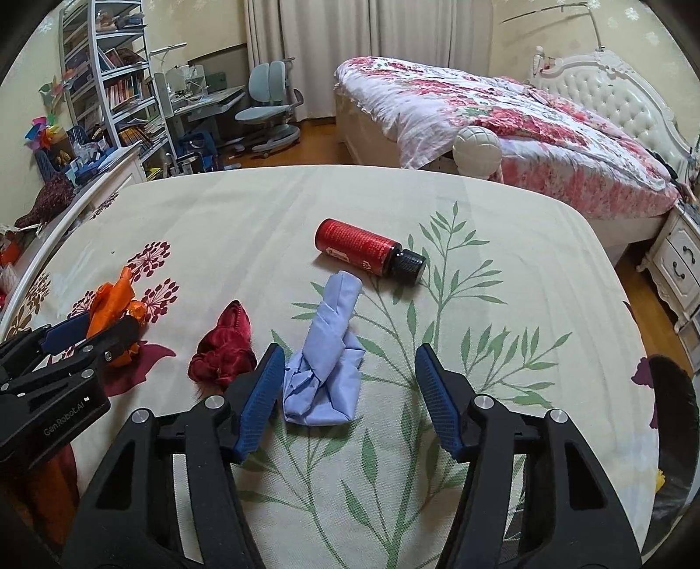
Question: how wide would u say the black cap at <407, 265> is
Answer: 1.9 cm.

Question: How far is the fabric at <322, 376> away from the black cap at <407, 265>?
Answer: 7.9 cm.

